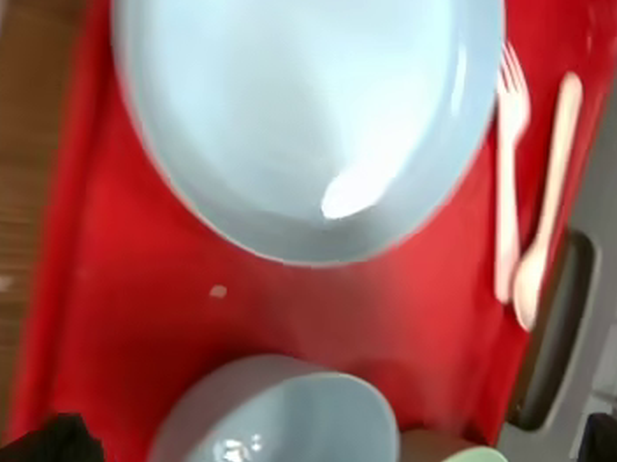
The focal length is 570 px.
- Give the vertical distance between the gripper's pointing direction and the plate near (304, 85) in the hand-mounted camera view.
A: down 2.5 centimetres
B: up 2.5 centimetres
- B
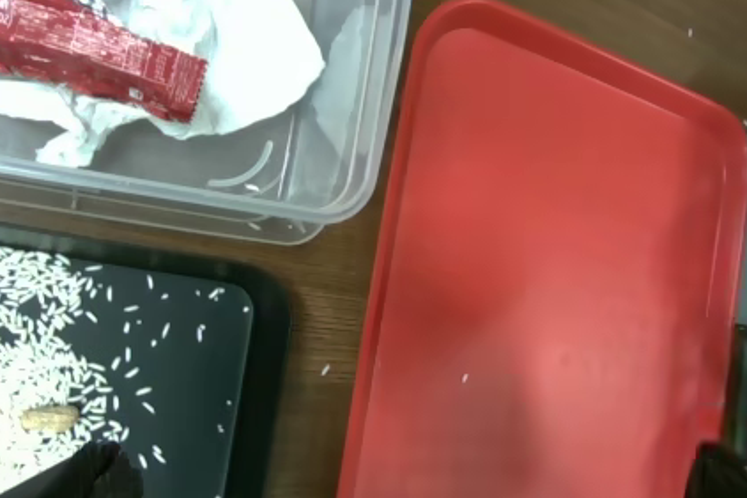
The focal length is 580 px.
- Give the vertical distance between the gripper's pointing direction and the red wrapper near (25, 29) in the hand-mounted camera view.
A: down 5.9 centimetres
B: up 5.9 centimetres
- B
